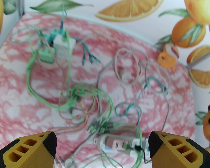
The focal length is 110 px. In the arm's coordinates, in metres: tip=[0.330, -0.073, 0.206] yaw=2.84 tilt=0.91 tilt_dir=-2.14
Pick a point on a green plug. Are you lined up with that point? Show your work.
Green plug: at (125, 145)
Spot straight below the gripper: (71, 130)
Gap right in the image ≈ 0.107 m
Gap up in the image ≈ -0.036 m
Image right, in the arm's axes = (cos(yaw), sin(yaw)) = (cos(2.84), sin(2.84)) = (-0.955, 0.297)
Image up, in the arm's axes = (-sin(yaw), cos(yaw)) = (-0.297, -0.955)
Move = gap right × image right + gap up × image up = 0.107 × (-0.955, 0.297) + (-0.036) × (-0.297, -0.955) = (-0.091, 0.066) m
New position = tip + move = (0.330, -0.073) + (-0.091, 0.066) = (0.239, -0.007) m
Length of the move = √((-0.091)² + 0.066²) = 0.112 m
Lined up (within 0.02 m)? 0.112 ≥ 0.02, so no
